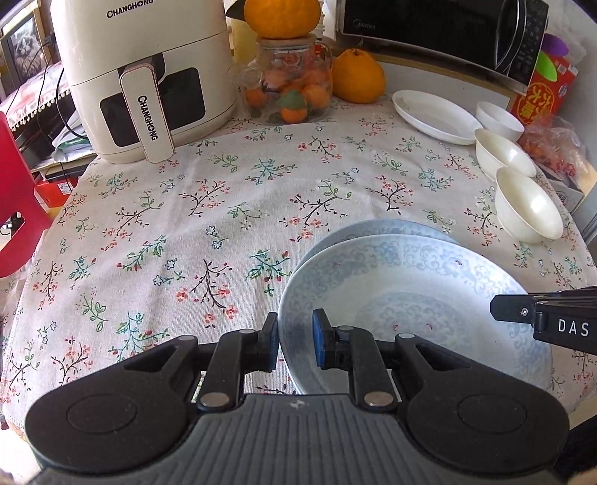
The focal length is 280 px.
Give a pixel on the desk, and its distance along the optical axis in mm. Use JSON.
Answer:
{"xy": [261, 209], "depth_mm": 260}

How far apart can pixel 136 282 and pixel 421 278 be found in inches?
9.21

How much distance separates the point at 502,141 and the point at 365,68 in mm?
253

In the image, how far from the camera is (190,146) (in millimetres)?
317

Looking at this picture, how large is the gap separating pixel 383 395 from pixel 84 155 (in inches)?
32.43

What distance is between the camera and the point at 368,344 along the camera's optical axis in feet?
0.297

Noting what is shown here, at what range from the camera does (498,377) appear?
0.058 metres

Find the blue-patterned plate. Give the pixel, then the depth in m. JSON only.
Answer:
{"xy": [410, 299], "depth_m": 0.186}

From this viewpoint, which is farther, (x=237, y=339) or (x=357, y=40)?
(x=357, y=40)

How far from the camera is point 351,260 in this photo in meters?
0.188

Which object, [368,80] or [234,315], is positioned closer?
[234,315]

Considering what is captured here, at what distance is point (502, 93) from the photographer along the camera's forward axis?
1.424 ft

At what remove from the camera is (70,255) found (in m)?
0.231

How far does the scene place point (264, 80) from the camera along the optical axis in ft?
1.014

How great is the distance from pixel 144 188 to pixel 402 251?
28.0 centimetres

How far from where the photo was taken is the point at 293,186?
279mm

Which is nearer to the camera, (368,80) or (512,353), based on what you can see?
(512,353)

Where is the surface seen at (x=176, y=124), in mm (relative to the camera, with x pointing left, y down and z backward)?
(151, -163, -300)

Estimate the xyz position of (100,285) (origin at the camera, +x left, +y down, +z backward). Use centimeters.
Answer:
(18.1, 3.0, -20.9)
